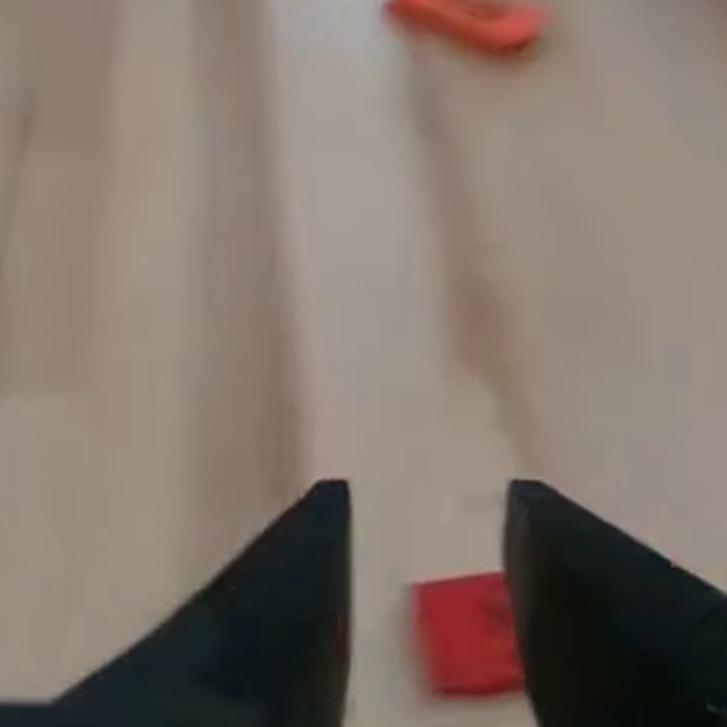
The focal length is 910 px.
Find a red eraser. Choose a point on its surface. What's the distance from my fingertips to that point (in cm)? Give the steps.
Where the fingertips would meet: pixel (427, 513), depth ≈ 10.9 cm
Red eraser: pixel (467, 652), depth ≈ 15.6 cm
Forward = object depth - fingertip depth = 15.6 - 10.9 = 4.7 cm
Right of the fingertips ≈ 1.2 cm
Down from the fingertips ≈ 3.2 cm
Straight-line distance = √(forward² + right² + down²) = √(4.7² + 1.2² + 3.2²) = 5.8 cm
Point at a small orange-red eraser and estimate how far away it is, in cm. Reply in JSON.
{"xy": [442, 4], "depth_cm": 28.0}
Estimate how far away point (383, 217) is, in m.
0.231
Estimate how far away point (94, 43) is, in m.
0.281
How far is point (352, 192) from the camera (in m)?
0.237
